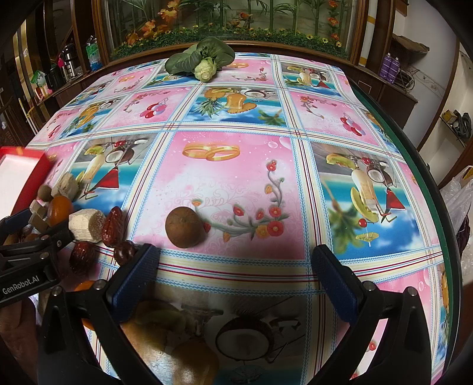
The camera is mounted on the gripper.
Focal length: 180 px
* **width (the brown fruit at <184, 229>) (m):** 0.022
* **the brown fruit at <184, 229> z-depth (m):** 0.100
